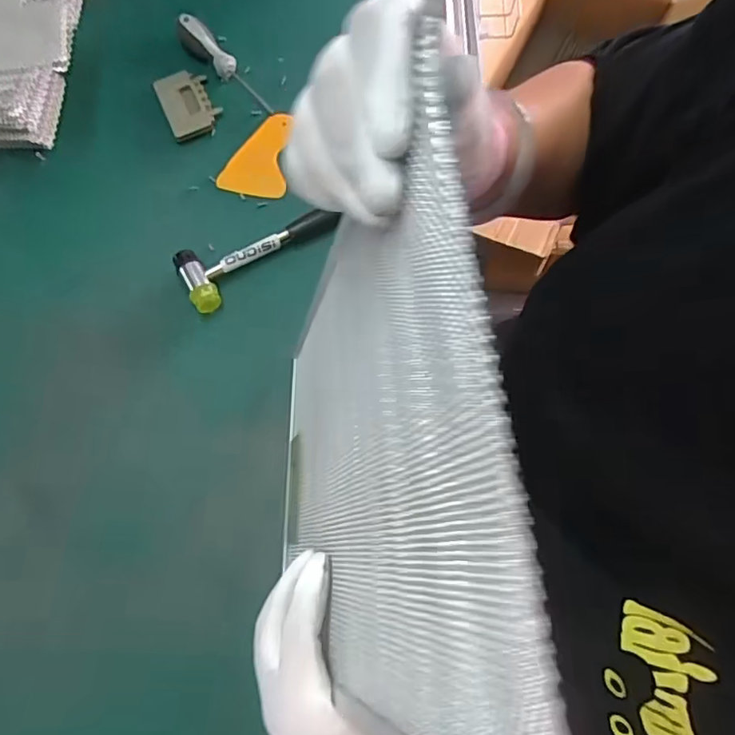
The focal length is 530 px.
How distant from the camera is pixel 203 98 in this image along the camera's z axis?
1.893ft

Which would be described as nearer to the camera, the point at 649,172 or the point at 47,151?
the point at 649,172

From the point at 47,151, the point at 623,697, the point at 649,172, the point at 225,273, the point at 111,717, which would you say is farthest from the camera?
the point at 47,151

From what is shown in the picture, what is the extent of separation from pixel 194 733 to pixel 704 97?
0.520 m

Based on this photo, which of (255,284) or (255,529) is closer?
(255,529)

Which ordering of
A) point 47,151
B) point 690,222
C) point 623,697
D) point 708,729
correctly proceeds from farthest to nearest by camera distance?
1. point 47,151
2. point 690,222
3. point 623,697
4. point 708,729

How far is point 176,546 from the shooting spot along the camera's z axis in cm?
42.5

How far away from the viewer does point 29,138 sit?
55.2 centimetres

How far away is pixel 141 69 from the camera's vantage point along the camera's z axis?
1.972 feet

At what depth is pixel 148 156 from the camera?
56.4 centimetres

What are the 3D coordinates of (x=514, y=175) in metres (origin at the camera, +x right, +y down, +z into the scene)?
(0.087, -0.114, 0.328)

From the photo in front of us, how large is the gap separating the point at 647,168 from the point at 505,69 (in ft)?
3.609

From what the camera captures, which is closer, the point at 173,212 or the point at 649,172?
the point at 649,172

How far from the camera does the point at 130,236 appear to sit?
20.91 inches

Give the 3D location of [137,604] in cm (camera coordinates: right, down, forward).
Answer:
(-18.3, 18.8, 40.8)

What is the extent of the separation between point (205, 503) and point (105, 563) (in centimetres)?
8.8

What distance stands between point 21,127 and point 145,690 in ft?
1.760

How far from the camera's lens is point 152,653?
40.4 centimetres

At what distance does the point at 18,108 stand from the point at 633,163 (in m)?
0.540

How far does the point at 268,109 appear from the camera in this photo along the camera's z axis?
58.6 cm

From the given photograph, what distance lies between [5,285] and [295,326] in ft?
0.926

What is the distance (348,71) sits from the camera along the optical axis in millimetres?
195

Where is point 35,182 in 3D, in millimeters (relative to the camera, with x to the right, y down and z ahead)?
(-343, -189, 546)
